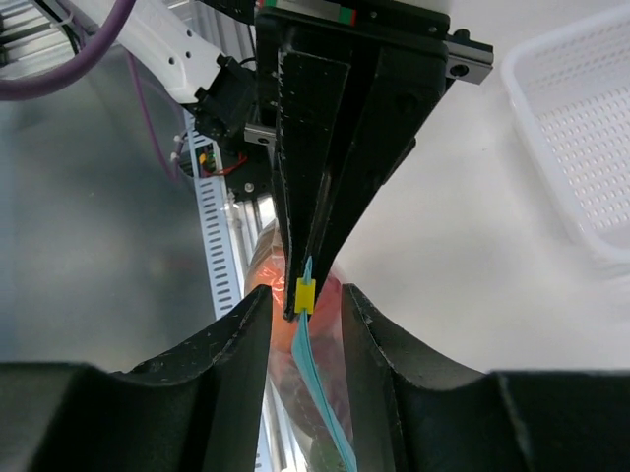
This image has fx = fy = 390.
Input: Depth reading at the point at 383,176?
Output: 143 millimetres
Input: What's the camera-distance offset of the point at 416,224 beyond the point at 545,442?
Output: 474 millimetres
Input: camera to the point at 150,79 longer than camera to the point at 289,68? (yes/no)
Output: Yes
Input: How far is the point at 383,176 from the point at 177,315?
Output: 460 millimetres
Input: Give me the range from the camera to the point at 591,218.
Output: 467 millimetres
